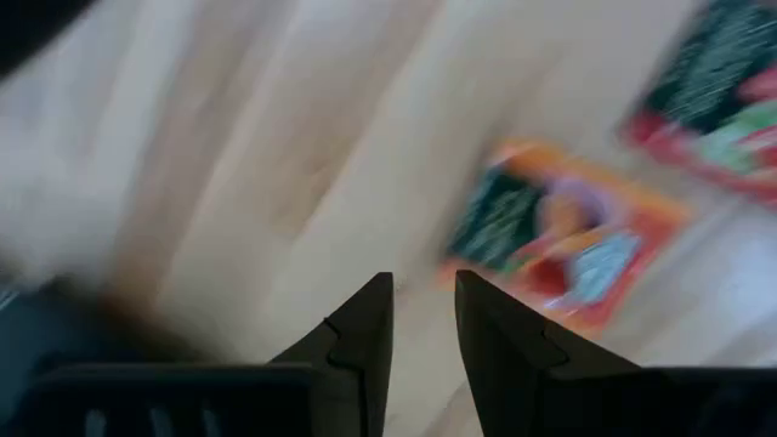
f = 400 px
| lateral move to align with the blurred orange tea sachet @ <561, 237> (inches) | 2.3 to the right |
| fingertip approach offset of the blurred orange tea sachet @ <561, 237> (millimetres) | 53 |
